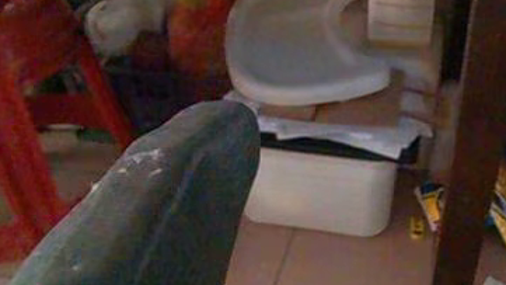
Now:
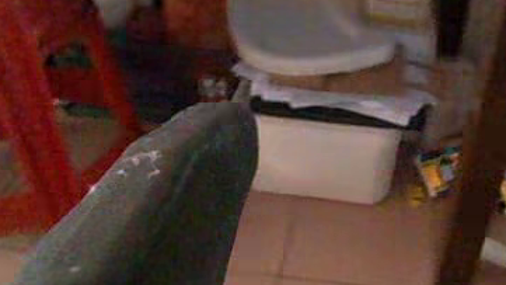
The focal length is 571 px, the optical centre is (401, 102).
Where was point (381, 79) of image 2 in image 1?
[375, 108]
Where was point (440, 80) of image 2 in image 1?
[441, 109]
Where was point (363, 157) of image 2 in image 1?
[356, 189]
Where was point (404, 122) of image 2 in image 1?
[395, 155]
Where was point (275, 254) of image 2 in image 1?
out of view
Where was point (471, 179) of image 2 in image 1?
[453, 221]
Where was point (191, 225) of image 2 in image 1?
on the gripper
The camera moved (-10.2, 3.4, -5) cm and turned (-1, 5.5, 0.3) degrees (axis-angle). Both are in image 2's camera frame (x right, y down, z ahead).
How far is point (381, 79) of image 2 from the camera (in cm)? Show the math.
In image 1: (375, 108)
Lens distortion: small
Without the rotation = (375, 108) rotated by (1, -5.5, -0.3) degrees = (320, 98)
Shift in x = 320 - 381 = -61 px
Pixels from centre = 320 - 401 = -81 px
Depth = (focal length * move right - pixels from centre * move ahead) / shift = (571 * (-10.2) - (-81) * (-5)) / (-61) = (-5824.2 - 405) / (-61) = -6229.2 / (-61) = 102.1 cm
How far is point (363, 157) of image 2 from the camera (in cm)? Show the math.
In image 1: (356, 189)
Lens distortion: small
Without the rotation = (356, 189) rotated by (1, -5.5, -0.3) degrees = (301, 180)
Shift in x = 301 - 363 = -62 px
Pixels from centre = 301 - 401 = -100 px
Depth = (focal length * move right - pixels from centre * move ahead) / shift = (571 * (-10.2) - (-100) * (-5)) / (-62) = (-5824.2 - 500) / (-62) = -6324.2 / (-62) = 102.0 cm
